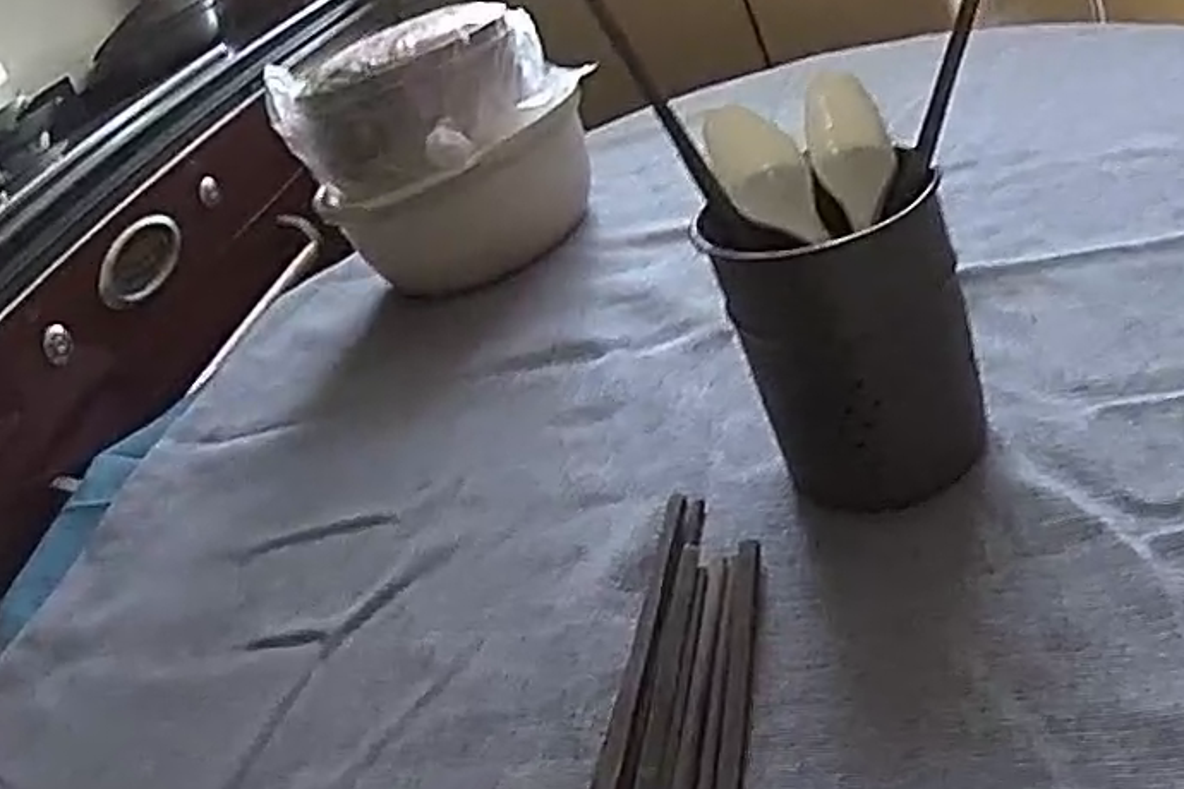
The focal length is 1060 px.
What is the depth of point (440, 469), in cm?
48.4
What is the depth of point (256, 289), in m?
0.88
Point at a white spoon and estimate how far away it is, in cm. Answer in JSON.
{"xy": [771, 186], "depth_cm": 33.8}
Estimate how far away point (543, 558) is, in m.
0.40
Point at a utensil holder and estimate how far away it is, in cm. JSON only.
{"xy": [857, 342], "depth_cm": 31.0}
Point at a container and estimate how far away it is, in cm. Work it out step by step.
Pixel: (476, 225)
Edge pixels: (363, 255), (588, 153)
Size in the image = √((588 − 363)² + (255 − 153)²) = 247 px
Actual size ≈ 15.2 cm
Distance = focal length × actual size / size in the image = 1060 × 15.2 / 247 = 65.2 cm
